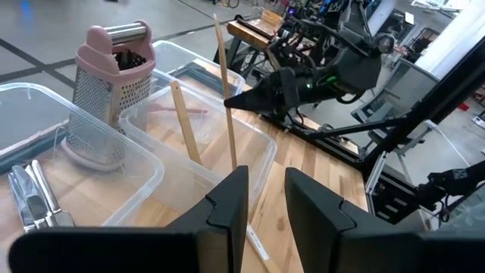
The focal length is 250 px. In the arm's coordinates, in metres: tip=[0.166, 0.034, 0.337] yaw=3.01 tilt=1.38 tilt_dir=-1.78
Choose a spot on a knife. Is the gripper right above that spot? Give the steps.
Knife: pixel (24, 212)
Going straight down, the gripper lands: below the image
Error right in the image ≈ -0.222 m
Error up in the image ≈ 0.163 m
Image right, in the arm's axes = (cos(yaw), sin(yaw)) = (cos(3.01), sin(3.01)) = (-0.991, 0.131)
Image up, in the arm's axes = (-sin(yaw), cos(yaw)) = (-0.131, -0.991)
Move = error right × image right + error up × image up = -0.222 × (-0.991, 0.131) + 0.163 × (-0.131, -0.991) = (0.199, -0.191) m
Goal = tip + move = (0.166, 0.034) + (0.199, -0.191) = (0.365, -0.157) m
Length of the move = √(0.199² + (-0.191)²) = 0.276 m
Lined up (within 0.02 m)? 0.276 ≥ 0.02, so no
